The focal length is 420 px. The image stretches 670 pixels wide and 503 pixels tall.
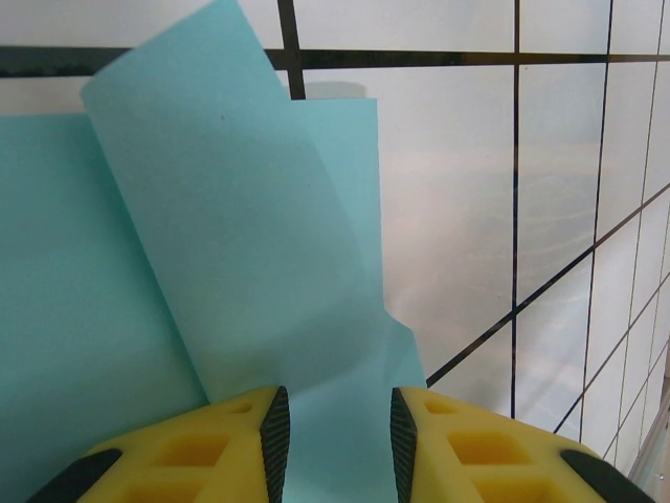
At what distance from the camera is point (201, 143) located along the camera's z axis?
0.072 m

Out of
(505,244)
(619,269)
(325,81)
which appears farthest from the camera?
(619,269)

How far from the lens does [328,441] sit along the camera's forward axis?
0.345 feet

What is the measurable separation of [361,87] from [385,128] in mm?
13

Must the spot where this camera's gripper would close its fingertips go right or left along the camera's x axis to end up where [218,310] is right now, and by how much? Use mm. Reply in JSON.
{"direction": "left", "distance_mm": 23}

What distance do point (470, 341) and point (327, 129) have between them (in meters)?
0.101

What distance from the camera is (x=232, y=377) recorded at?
8.4cm

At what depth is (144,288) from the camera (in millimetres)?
71

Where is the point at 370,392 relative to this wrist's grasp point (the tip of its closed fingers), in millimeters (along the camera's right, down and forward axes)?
(9, 4, 20)

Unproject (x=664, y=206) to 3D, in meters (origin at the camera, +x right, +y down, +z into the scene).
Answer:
(0.284, -0.040, 0.351)

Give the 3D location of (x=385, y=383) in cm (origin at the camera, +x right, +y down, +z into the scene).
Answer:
(1.5, 3.7, 11.8)

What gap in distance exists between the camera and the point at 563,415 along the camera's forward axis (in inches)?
9.70

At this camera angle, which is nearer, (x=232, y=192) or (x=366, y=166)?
(x=232, y=192)

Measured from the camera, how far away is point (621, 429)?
1.203 ft

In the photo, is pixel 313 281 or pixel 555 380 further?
pixel 555 380

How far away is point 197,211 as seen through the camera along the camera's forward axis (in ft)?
0.241

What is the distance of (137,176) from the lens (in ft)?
0.217

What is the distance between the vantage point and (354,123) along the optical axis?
0.099 metres

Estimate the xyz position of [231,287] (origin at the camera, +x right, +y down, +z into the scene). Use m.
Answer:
(-0.020, 0.007, 0.080)

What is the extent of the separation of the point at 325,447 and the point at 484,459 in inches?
1.83

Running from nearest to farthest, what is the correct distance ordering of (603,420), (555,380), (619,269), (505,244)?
(505,244) → (555,380) → (619,269) → (603,420)

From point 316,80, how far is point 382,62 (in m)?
0.023

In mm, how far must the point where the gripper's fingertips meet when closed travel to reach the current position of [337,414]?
14

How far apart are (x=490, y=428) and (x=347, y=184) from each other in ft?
0.195

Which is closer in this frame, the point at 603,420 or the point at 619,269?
the point at 619,269

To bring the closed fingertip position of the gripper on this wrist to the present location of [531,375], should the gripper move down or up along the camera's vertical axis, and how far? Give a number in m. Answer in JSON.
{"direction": "down", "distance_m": 0.025}

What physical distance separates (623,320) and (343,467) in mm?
297
